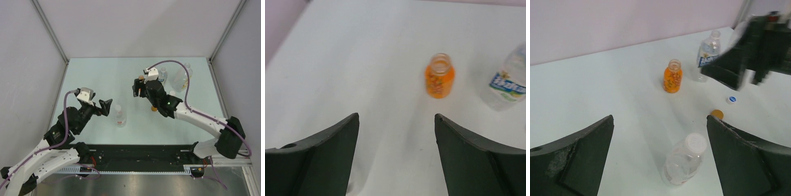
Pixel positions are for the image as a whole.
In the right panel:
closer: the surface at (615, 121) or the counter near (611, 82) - the surface at (615, 121)
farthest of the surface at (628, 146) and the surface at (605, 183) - the surface at (628, 146)
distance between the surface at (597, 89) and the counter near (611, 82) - 2.3 inches
